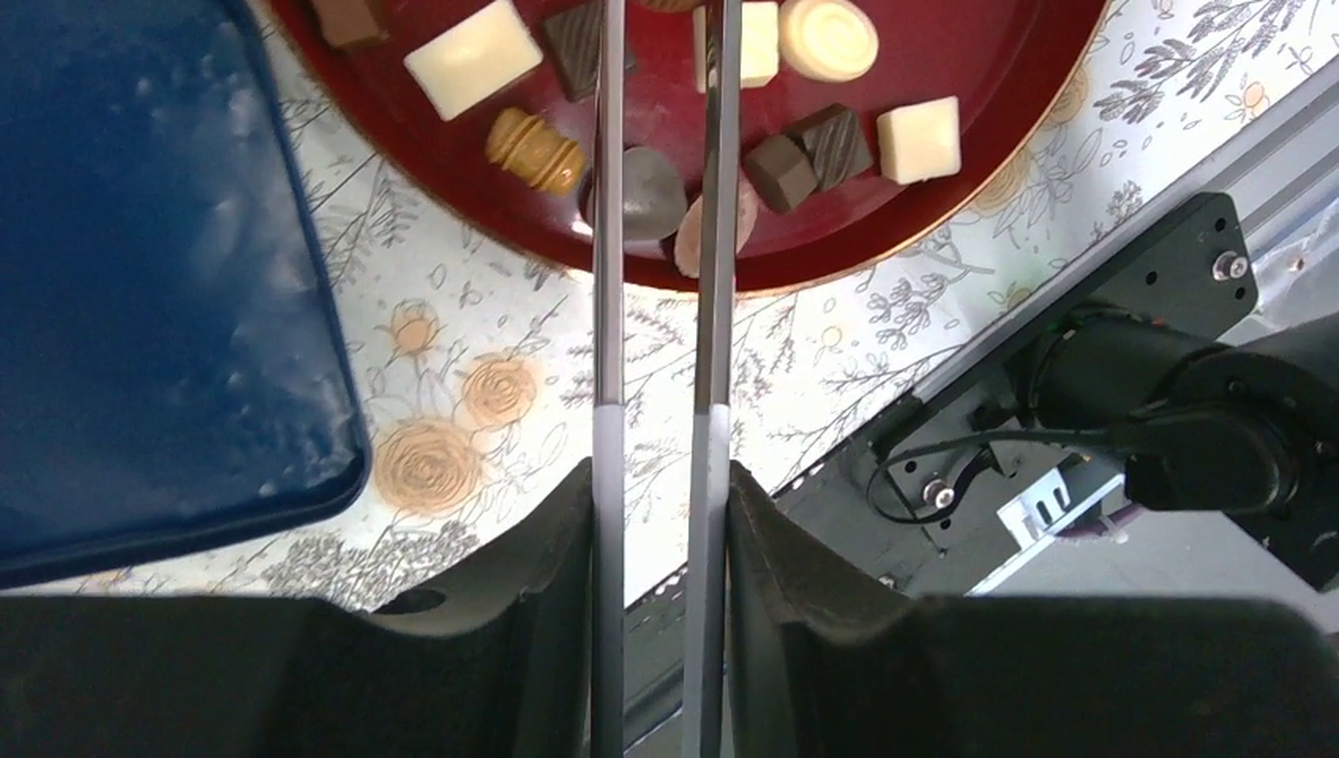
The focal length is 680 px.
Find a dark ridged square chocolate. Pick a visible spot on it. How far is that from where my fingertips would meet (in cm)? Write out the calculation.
Where the fingertips would meet: pixel (663, 472), depth ~ 14.9 cm
Dark ridged square chocolate: pixel (825, 133), depth ~ 24.1 cm
Forward = object depth - fingertip depth = 24.1 - 14.9 = 9.2 cm
Right of the fingertips ~ 5.6 cm
Down from the fingertips ~ -10.9 cm
Total distance = sqrt(forward**2 + right**2 + down**2) = sqrt(9.2**2 + 5.6**2 + (-10.9)**2) = 15.3 cm
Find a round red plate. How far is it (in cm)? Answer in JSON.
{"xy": [987, 51], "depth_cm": 25.9}
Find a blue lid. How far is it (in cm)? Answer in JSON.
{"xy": [183, 438], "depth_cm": 23.6}
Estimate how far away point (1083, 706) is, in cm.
3.1
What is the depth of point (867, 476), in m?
0.314
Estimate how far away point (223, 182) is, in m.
0.215
